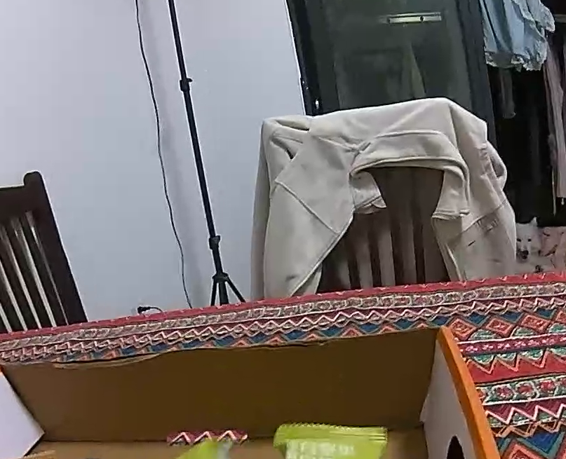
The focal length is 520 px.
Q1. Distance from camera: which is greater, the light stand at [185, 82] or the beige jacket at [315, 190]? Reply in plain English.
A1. Depth comparison of the light stand at [185, 82] and the beige jacket at [315, 190]: the farther is the light stand.

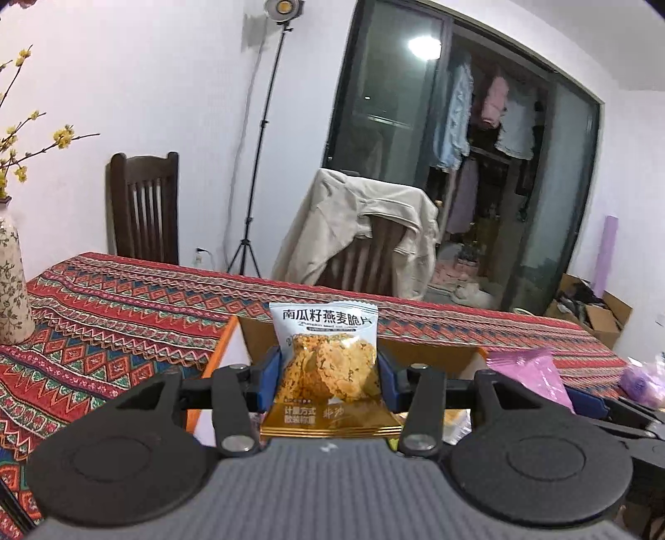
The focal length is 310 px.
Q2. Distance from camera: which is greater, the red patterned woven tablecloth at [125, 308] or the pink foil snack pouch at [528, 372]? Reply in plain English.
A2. Depth comparison of the red patterned woven tablecloth at [125, 308] and the pink foil snack pouch at [528, 372]: the farther is the red patterned woven tablecloth.

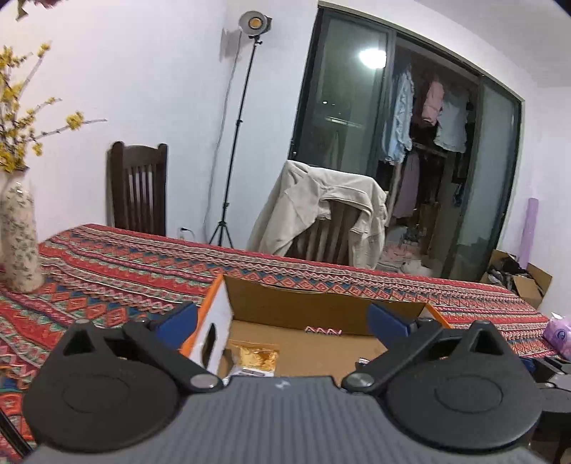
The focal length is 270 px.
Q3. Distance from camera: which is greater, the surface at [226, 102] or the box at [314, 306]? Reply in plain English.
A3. Depth comparison of the surface at [226, 102] and the box at [314, 306]: the farther is the surface at [226, 102].

